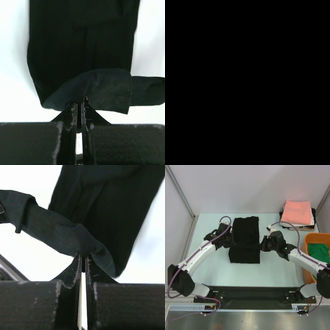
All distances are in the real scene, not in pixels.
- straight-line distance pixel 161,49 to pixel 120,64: 13.0 cm
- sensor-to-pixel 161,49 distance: 36.0 cm
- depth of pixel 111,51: 31.1 cm
